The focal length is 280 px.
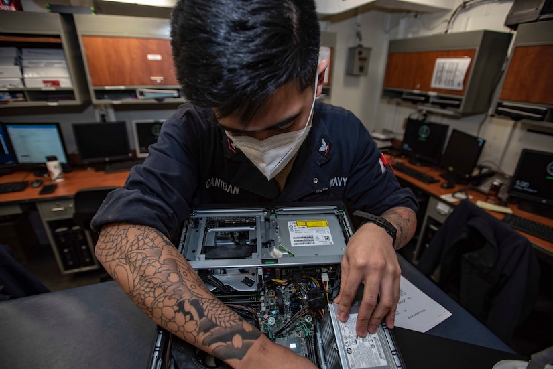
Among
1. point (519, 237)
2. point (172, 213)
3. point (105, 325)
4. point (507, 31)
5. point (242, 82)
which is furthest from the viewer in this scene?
point (507, 31)

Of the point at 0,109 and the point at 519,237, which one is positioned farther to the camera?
the point at 0,109

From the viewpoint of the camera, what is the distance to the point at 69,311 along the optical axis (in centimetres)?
98

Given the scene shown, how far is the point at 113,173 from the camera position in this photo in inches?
110

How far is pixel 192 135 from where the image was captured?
1025 mm

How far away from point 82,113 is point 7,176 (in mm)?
900

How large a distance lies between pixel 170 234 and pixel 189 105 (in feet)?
1.74

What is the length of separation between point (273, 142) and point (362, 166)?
1.52ft

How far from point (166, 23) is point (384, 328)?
2.70 meters

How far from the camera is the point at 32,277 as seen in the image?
1200 millimetres

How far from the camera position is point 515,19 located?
2.03 metres

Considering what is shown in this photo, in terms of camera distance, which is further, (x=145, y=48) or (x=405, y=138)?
(x=405, y=138)

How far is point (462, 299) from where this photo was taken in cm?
184

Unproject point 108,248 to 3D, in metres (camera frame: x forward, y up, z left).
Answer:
(0.72, -0.17, 0.44)

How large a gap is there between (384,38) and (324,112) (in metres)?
3.12

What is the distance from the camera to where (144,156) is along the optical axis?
3.03 metres

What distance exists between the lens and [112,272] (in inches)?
27.8

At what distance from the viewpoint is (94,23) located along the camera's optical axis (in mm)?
2213

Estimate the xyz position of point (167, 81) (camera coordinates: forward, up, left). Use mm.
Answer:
(2535, 949, 999)

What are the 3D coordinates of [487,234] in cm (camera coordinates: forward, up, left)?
(154, -28, -118)

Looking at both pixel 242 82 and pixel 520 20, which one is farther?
pixel 520 20

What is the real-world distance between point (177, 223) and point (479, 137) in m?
2.92

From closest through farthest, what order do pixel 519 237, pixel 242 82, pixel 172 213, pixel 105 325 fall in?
pixel 242 82 → pixel 172 213 → pixel 105 325 → pixel 519 237
